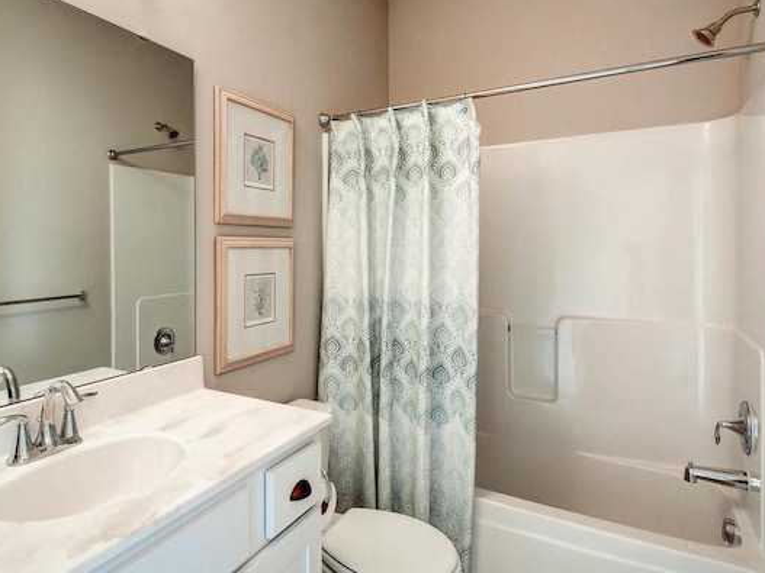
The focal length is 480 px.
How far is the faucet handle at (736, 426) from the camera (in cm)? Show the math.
Endpoints: (746, 400), (746, 455)
Actual size ≈ 17.5 cm
Size in the image = 455 − 400 = 55 px
Distance = focal length × actual size / size in the image = 480 × 17.5 / 55 = 152.7 cm
